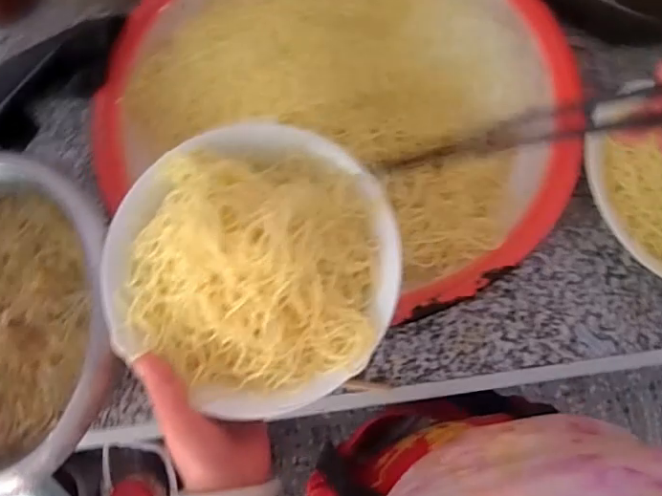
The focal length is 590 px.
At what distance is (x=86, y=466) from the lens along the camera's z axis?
3.605 feet

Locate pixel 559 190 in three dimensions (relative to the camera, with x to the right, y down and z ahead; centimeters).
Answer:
(19.6, -5.8, 48.8)

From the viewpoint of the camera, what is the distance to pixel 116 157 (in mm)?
519

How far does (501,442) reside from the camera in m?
0.35

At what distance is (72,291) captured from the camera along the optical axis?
0.45 m

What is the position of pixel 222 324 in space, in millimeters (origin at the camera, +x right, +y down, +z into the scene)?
(-66, 46, 355)

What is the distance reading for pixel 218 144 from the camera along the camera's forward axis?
15.80 inches

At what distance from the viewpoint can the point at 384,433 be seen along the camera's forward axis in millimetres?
523

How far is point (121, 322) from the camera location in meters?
0.37

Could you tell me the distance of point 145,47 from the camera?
553 millimetres

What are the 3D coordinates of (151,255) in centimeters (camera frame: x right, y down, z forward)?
(-11.3, 0.2, 36.4)

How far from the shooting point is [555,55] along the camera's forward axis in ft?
1.74
